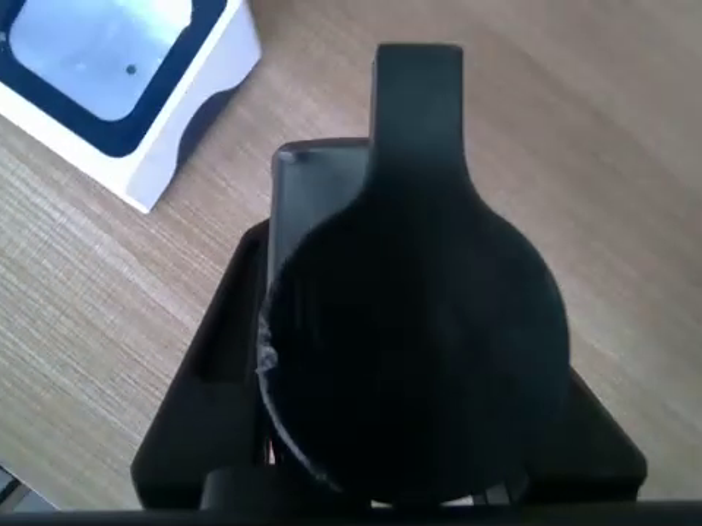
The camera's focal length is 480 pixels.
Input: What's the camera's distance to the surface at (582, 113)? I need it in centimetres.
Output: around 28 cm
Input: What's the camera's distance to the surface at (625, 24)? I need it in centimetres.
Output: around 28 cm
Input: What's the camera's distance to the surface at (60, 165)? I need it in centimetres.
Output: around 24 cm
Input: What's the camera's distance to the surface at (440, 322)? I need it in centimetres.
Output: around 6 cm
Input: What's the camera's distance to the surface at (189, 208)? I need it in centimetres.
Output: around 25 cm
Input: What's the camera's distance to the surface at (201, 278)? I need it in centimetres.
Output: around 25 cm
